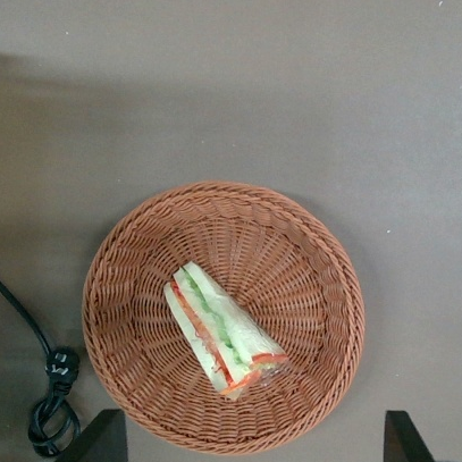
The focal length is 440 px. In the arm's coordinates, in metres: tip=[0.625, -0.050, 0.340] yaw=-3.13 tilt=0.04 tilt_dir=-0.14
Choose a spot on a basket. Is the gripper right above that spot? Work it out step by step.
Basket: pixel (315, 257)
Going straight down, the gripper lands at: (288, 276)
Offset right in the picture ≈ 0.028 m
Offset up in the picture ≈ 0.024 m
Picture right, in the arm's axes = (cos(yaw), sin(yaw)) = (cos(-3.13), sin(-3.13)) = (-1.000, -0.012)
Picture up, in the arm's axes = (-sin(yaw), cos(yaw)) = (0.012, -1.000)
Move = offset right × picture right + offset up × picture up = 0.028 × (-1.000, -0.012) + 0.024 × (0.012, -1.000) = (-0.028, -0.024) m
Target = tip + move = (0.625, -0.050) + (-0.028, -0.024) = (0.597, -0.074) m
Length of the move = √((-0.028)² + (-0.024)²) = 0.037 m
Lined up (within 0.02 m)? 0.037 ≥ 0.02, so no
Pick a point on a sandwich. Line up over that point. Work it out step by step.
Sandwich: pixel (223, 332)
Going straight down, the gripper lands at: (288, 276)
Offset right in the picture ≈ -0.058 m
Offset up in the picture ≈ -0.038 m
Picture right, in the arm's axes = (cos(yaw), sin(yaw)) = (cos(-3.13), sin(-3.13)) = (-1.000, -0.012)
Picture up, in the arm's axes = (-sin(yaw), cos(yaw)) = (0.012, -1.000)
Move = offset right × picture right + offset up × picture up = -0.058 × (-1.000, -0.012) + (-0.038) × (0.012, -1.000) = (0.058, 0.039) m
Target = tip + move = (0.625, -0.050) + (0.058, 0.039) = (0.683, -0.011) m
Length of the move = √(0.058² + 0.039²) = 0.070 m
Lined up before the move (within 0.02 m)? 0.070 ≥ 0.02, so no
